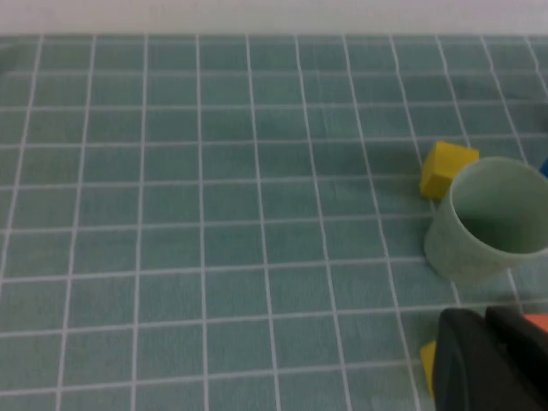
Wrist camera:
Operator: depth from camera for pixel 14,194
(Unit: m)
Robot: 0.438 metres
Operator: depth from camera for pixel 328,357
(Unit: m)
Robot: 0.390 metres
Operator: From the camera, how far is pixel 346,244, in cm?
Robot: 43.8 centimetres
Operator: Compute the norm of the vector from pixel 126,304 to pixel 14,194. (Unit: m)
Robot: 0.135 metres
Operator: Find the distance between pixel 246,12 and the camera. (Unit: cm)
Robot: 53.4 centimetres
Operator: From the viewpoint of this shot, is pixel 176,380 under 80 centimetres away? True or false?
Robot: true
